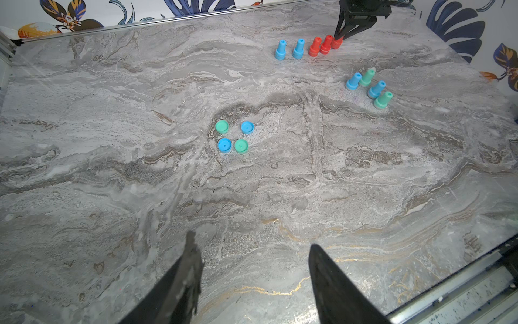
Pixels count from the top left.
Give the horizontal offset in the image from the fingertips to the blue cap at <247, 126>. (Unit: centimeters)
1.6 centimeters left
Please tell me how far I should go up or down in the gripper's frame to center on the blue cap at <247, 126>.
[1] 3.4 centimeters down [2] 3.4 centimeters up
[1]
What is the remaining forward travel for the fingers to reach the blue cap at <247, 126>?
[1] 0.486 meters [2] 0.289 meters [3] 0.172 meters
[2]
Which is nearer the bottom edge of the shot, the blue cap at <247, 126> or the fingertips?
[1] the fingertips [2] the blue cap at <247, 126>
[1]
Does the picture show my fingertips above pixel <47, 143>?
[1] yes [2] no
[2]
